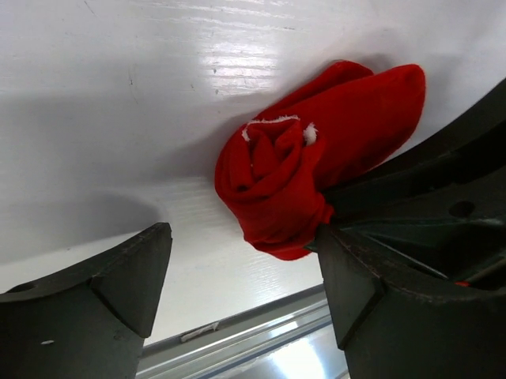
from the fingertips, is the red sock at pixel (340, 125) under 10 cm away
Yes

